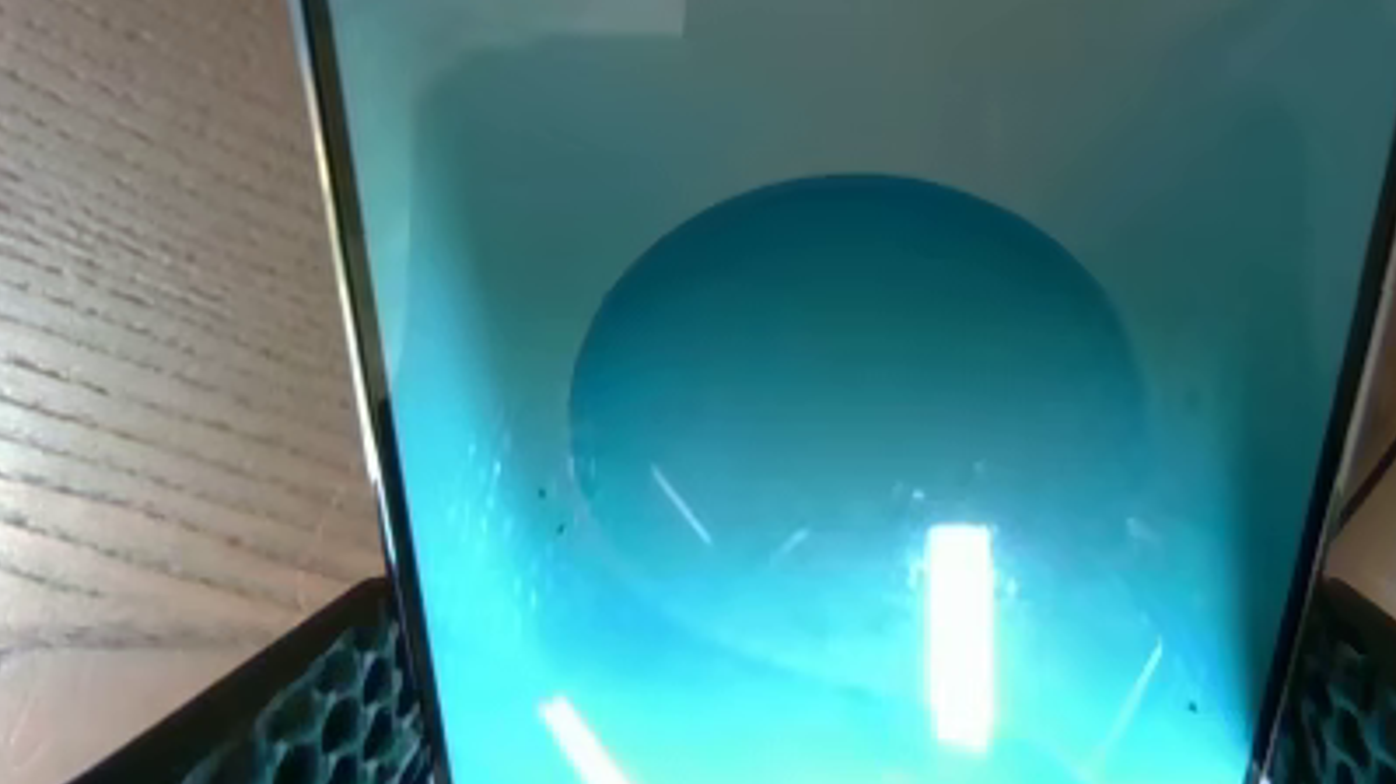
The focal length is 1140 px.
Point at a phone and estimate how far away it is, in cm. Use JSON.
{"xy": [876, 40], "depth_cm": 7.1}
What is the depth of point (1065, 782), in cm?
9.6
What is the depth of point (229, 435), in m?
0.216
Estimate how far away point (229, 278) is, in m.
0.203
